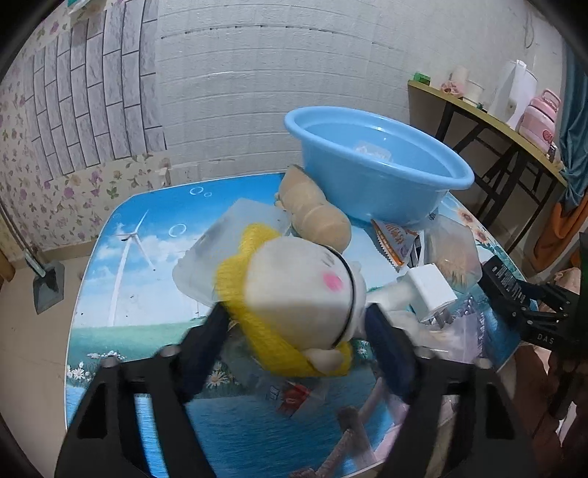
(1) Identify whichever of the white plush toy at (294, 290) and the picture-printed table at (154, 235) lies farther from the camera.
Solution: the picture-printed table
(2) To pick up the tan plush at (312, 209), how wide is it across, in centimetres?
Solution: 4 cm
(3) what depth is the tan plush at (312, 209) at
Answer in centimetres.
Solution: 20 cm
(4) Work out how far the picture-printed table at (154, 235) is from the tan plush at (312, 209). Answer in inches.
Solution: 7 in
